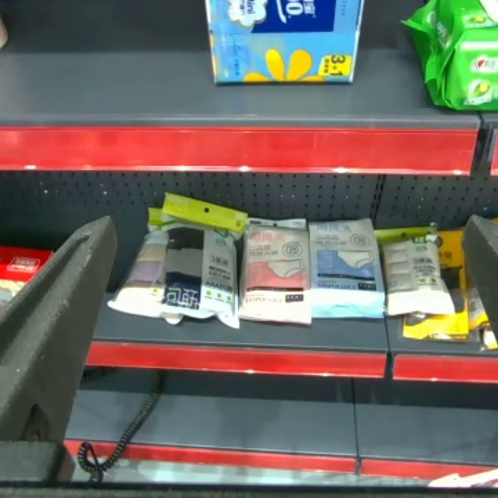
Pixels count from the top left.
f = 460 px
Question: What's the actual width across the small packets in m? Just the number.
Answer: 0.111

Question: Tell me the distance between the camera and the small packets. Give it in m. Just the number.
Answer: 0.781

